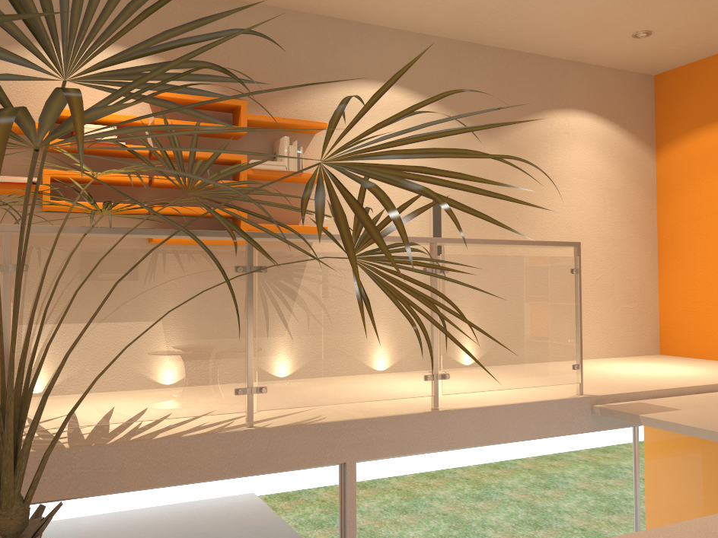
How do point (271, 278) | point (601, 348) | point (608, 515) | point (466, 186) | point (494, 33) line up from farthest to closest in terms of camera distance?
point (601, 348) → point (494, 33) → point (608, 515) → point (271, 278) → point (466, 186)

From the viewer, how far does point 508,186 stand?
1670mm

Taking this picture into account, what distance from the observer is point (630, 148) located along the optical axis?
616cm

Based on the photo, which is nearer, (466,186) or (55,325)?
(466,186)

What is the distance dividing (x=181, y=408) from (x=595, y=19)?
4.05 meters

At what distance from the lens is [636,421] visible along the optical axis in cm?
364

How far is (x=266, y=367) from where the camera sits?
10.2 ft

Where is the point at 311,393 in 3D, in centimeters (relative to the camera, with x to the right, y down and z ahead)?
(-23, 59, 321)

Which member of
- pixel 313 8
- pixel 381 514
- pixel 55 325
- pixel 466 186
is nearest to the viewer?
pixel 466 186

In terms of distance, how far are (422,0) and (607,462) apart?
3214 millimetres

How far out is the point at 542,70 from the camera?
573 centimetres

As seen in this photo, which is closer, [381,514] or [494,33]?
[381,514]

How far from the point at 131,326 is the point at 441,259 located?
1592mm

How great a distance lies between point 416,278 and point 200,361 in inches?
46.2

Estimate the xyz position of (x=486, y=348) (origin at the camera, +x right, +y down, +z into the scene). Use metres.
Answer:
(0.69, 0.43, 3.66)

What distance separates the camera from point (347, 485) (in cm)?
324

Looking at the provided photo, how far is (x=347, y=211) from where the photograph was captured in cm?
490

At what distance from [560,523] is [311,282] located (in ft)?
6.74

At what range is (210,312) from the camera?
3.01 meters

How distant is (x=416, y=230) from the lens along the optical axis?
5149 millimetres

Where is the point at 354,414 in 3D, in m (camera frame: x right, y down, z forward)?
(-0.02, 0.73, 3.40)

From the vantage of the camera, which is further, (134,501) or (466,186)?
(134,501)

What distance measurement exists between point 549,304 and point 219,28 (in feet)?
9.17
